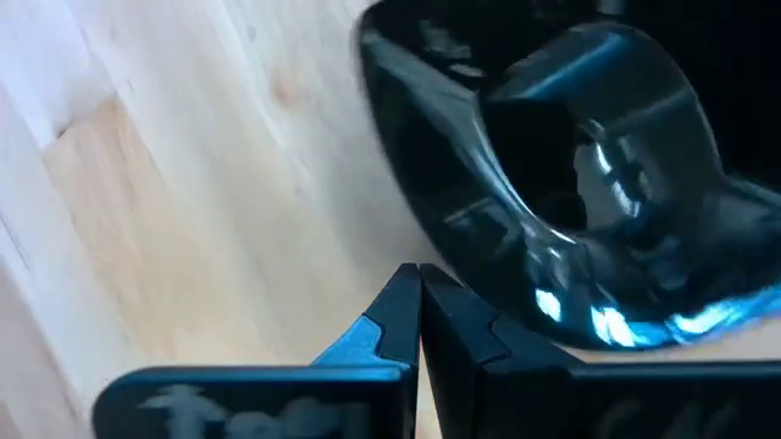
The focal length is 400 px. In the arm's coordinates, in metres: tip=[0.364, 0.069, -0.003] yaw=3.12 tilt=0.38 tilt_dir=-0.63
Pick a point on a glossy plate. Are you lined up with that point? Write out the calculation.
Glossy plate: pixel (574, 183)
Where the gripper would land: (428, 281)
Offset right in the picture ≈ 0.036 m
Offset up in the picture ≈ 0.028 m
Picture right, in the arm's axes = (cos(yaw), sin(yaw)) = (cos(3.12), sin(3.12)) = (-1.000, 0.022)
Picture up, in the arm's axes = (-sin(yaw), cos(yaw)) = (-0.022, -1.000)
Move = offset right × picture right + offset up × picture up = 0.036 × (-1.000, 0.022) + 0.028 × (-0.022, -1.000) = (-0.037, -0.027) m
Target = tip + move = (0.364, 0.069) + (-0.037, -0.027) = (0.327, 0.042) m
Length of the move = √((-0.037)² + (-0.027)²) = 0.046 m
Lined up (within 0.02 m)? 0.046 ≥ 0.02, so no
